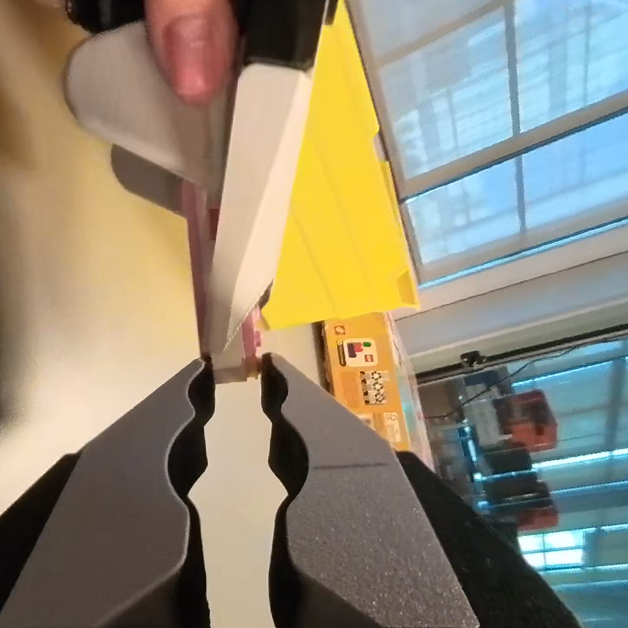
Q1. Measure pixel (148, 179) to pixel (525, 524), straight line.
(A) 8.989 m (B) 5.384 m
A1. (B)

Q2. Give me the depth of pixel (422, 171).
(A) 0.964 m (B) 3.298 m (C) 1.783 m (D) 0.521 m
A2. (B)

Q3. is the camera less than 0.07 m away from the assembly located at (235, 371)
(A) No (B) Yes
A3. (A)

Q4. Guess how far the orange box located at (367, 388) is from the lens.
(A) 0.101 m (B) 0.443 m (C) 0.211 m (D) 0.048 m
A4. (B)

Q5. If I'm looking through this camera, how far away is pixel (527, 186)?
(A) 6.660 m (B) 3.414 m
A5. (B)

Q6. Estimate the distance between the camera and pixel (525, 524).
(A) 9.088 m (B) 4.656 m (C) 2.385 m
A6. (B)

